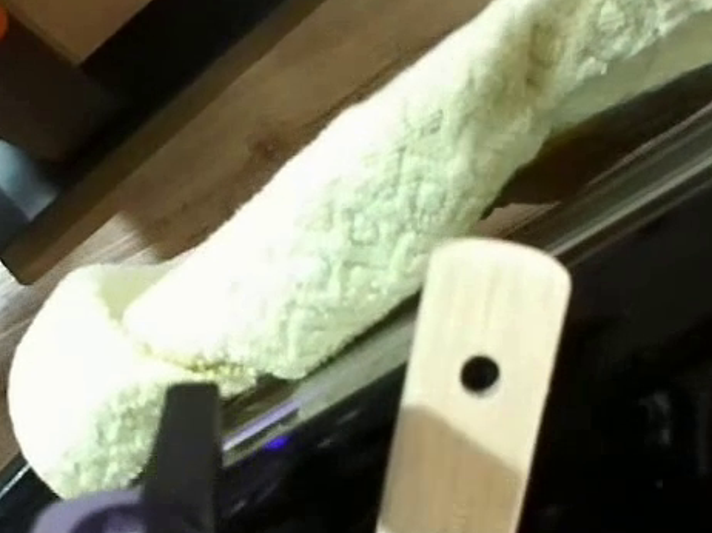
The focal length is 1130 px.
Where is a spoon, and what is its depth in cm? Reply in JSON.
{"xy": [467, 473], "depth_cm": 16.5}
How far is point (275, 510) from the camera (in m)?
0.219
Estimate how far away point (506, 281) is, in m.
0.164
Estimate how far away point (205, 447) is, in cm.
13.7
